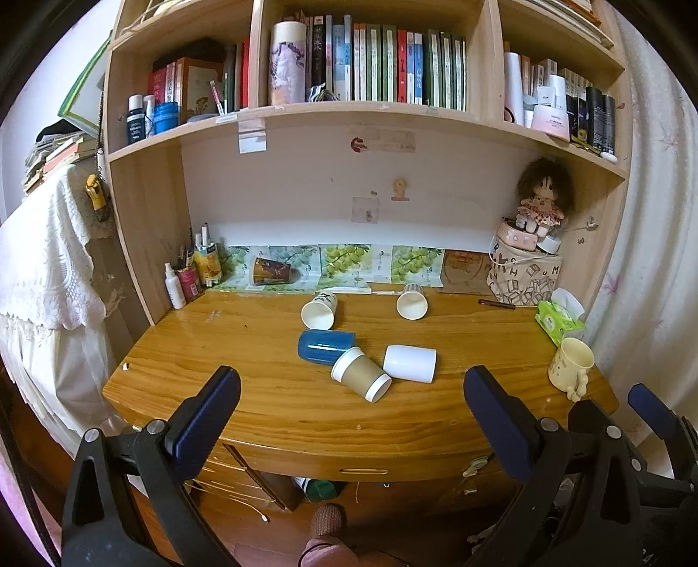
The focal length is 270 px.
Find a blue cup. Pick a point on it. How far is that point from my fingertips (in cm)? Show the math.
Where the fingertips would meet: pixel (349, 361), depth ≈ 13.1 cm
Blue cup: pixel (325, 345), depth ≈ 47.6 cm
Forward = object depth - fingertip depth = 47.6 - 13.1 = 34.5 cm
Right of the fingertips ≈ -4.3 cm
Down from the fingertips ≈ 6.2 cm
Distance = √(forward² + right² + down²) = √(34.5² + (-4.3)² + 6.2²) = 35.3 cm
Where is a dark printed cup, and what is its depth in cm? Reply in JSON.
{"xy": [270, 271], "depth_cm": 72.5}
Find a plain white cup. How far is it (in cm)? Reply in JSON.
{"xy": [410, 364], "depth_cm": 44.4}
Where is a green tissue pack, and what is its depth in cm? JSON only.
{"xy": [559, 318], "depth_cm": 50.7}
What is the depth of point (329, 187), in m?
0.68
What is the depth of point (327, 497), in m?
0.79
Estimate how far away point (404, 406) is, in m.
0.42
